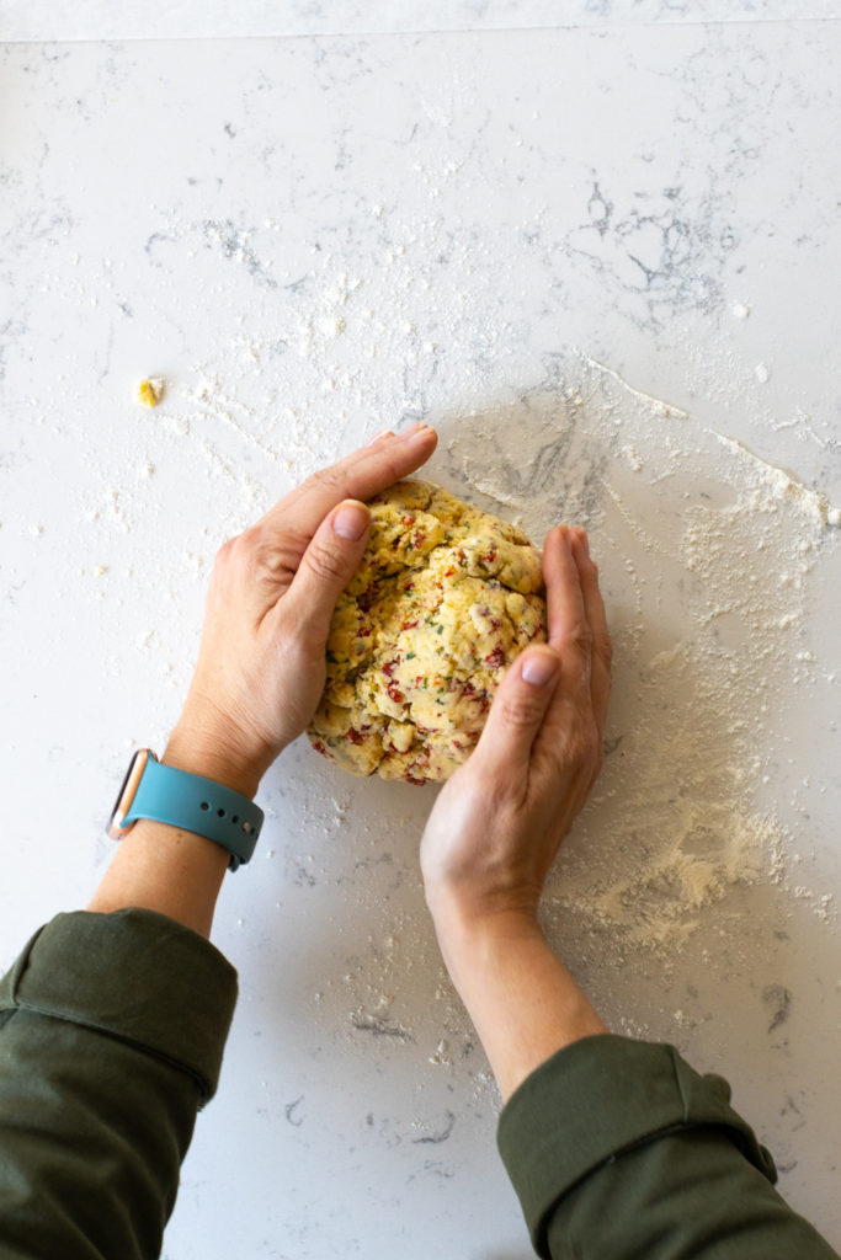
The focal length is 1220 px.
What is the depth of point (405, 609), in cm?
54.3
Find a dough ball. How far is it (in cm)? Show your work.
Position in the image: (426, 634)
Endpoints: (373, 773), (472, 506)
Apparent span = √((472 - 373)² + (773 - 506)²) = 285 px
Real span ≈ 12.8 cm
Distance = focal length × real span / apparent span = 1220 × 12.8 / 285 = 54.8 cm
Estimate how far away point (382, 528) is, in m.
0.553
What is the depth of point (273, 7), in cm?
65.5
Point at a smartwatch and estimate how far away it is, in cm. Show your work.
Position in the image: (187, 806)
Endpoints: (122, 784), (259, 832)
Apparent span = √((259 - 122)² + (832 - 784)²) = 145 px
Real span ≈ 6.5 cm
Distance = focal length × real span / apparent span = 1220 × 6.5 / 145 = 54.7 cm
